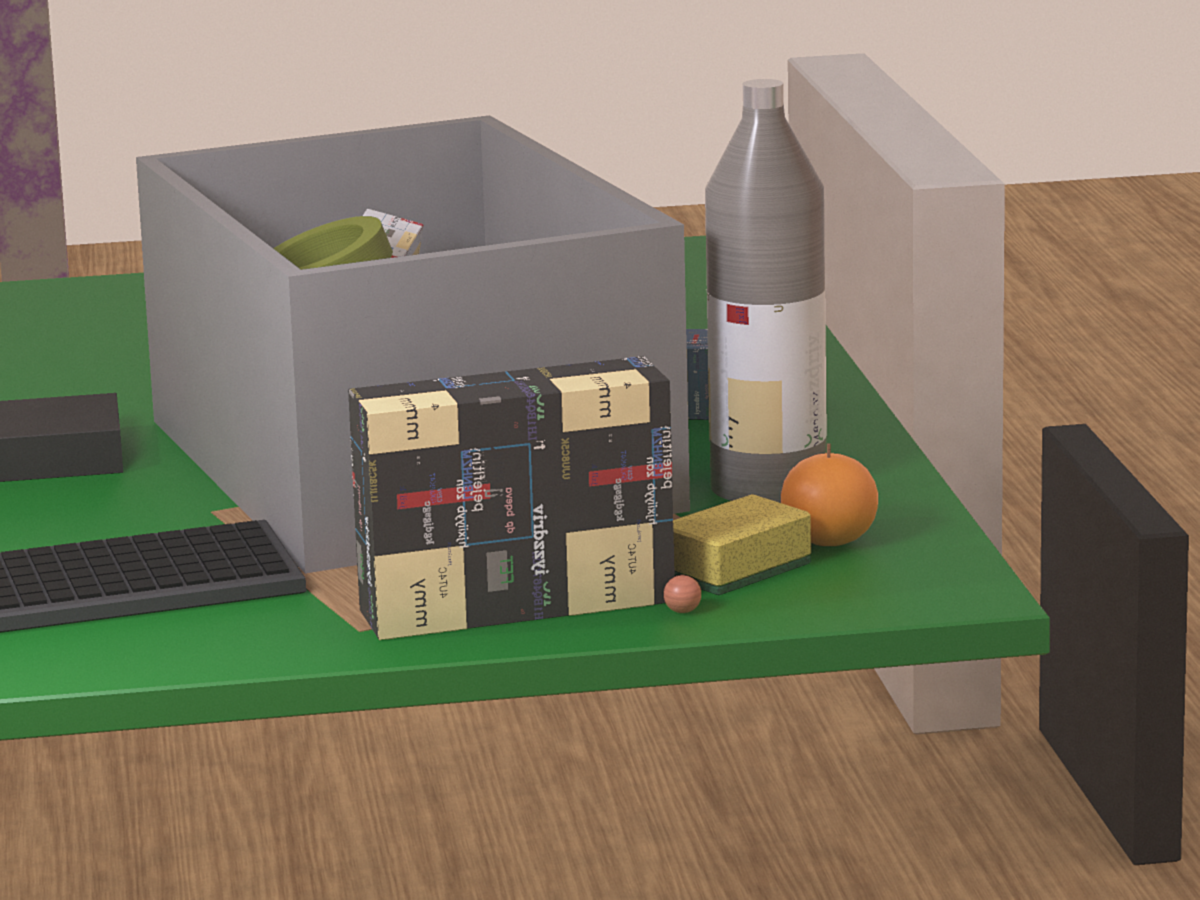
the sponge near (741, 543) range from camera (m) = 2.54
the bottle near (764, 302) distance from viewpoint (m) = 2.67
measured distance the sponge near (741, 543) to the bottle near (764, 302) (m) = 0.22
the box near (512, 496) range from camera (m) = 2.47
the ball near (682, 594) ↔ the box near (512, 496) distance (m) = 0.14
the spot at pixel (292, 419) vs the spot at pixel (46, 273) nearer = spot at pixel (292, 419)
